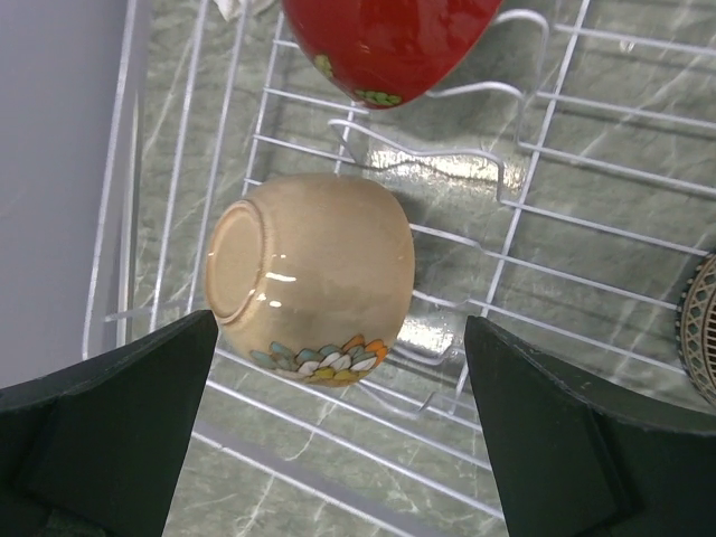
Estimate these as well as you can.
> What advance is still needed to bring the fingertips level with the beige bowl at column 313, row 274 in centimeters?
3.3cm.
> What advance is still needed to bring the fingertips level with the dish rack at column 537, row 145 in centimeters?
13.5cm.
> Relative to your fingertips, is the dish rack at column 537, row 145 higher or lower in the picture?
Higher.
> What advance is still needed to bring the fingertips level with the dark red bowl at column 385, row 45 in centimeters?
10.2cm.
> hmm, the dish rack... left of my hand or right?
Right.
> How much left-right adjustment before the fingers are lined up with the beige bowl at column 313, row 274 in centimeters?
1.2cm left.
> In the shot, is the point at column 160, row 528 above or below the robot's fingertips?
Below.
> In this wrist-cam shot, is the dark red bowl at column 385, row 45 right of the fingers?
Yes.
